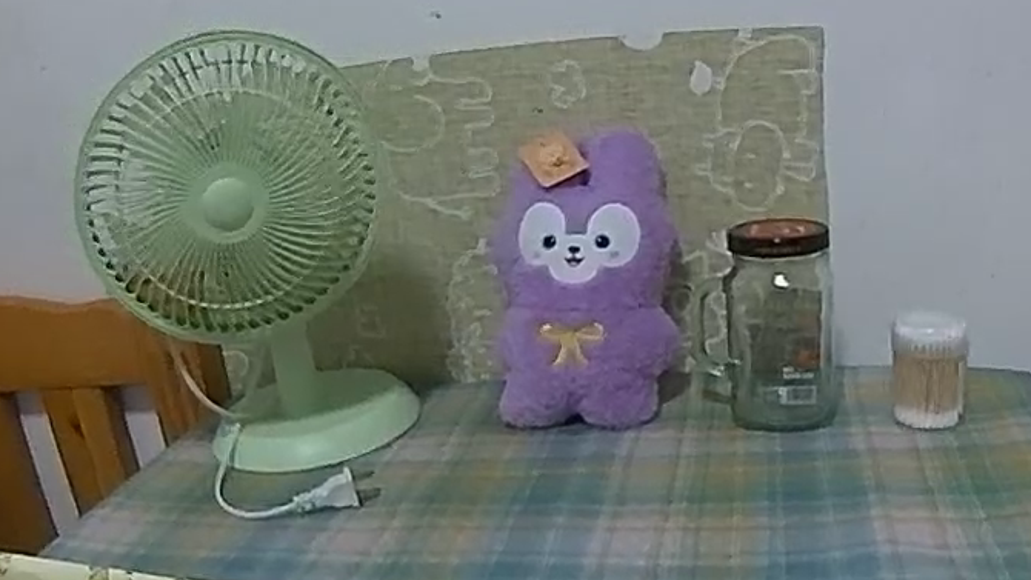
Operator: Which is horizontally closer to the left edge of the image, the green desk fan or the purple plush toy?
Robot: The green desk fan
Operator: If you flipped this picture across its vertical axis, on which side of the green desk fan would the purple plush toy be: right or left?
Robot: Left
